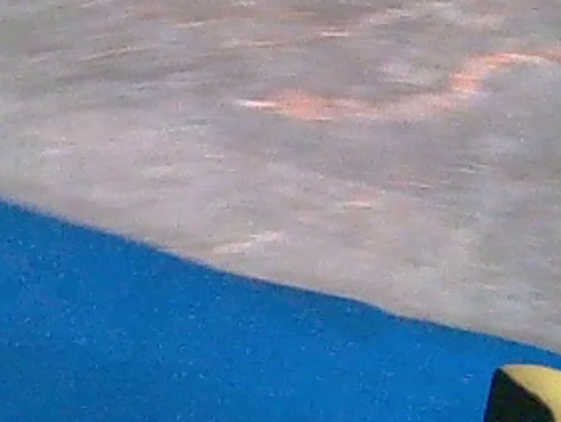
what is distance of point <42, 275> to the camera Approximately 25.2 cm.
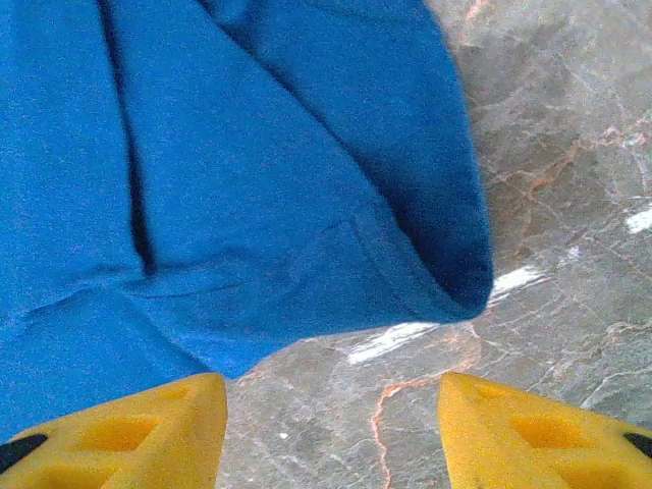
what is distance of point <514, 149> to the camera Approximately 11.5 cm.
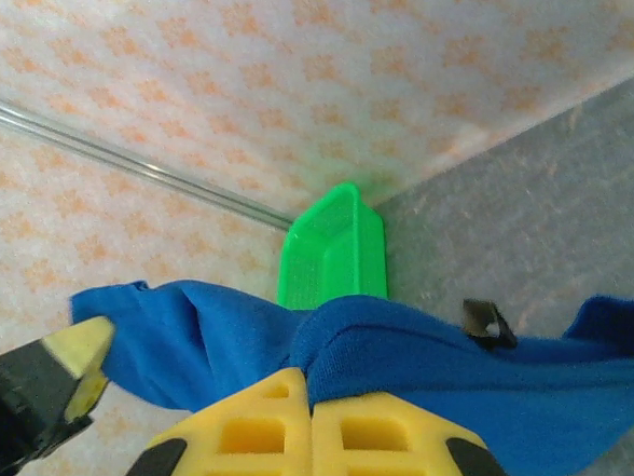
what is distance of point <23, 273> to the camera Approximately 69.1 cm.
